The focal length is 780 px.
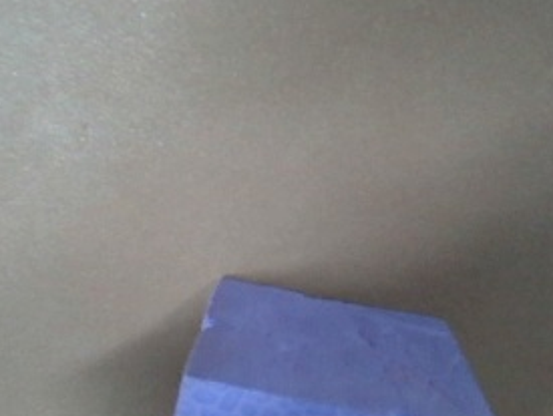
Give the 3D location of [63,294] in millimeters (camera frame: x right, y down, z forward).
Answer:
(-54, 22, 196)

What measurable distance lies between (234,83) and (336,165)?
0.03 meters

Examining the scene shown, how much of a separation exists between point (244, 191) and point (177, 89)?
28mm

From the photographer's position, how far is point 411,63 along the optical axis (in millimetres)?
180

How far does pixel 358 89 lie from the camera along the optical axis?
0.595 ft

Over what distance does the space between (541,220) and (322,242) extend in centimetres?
5.2

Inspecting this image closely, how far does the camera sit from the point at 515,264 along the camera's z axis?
7.39 inches

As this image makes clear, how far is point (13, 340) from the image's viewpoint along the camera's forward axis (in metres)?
0.20

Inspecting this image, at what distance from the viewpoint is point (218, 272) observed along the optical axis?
192 mm

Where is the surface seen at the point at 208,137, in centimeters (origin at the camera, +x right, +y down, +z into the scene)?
(-1.6, -1.6, 18.6)

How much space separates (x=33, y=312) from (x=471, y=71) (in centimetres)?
12.2

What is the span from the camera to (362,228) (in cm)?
18.8

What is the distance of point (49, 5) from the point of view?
0.18 meters

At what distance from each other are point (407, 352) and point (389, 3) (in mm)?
77

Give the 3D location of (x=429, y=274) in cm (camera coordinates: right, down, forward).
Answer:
(3.7, 1.6, 18.9)

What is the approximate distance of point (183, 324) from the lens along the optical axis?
19.6 cm

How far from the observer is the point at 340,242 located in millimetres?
189

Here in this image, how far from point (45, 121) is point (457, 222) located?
0.10 m
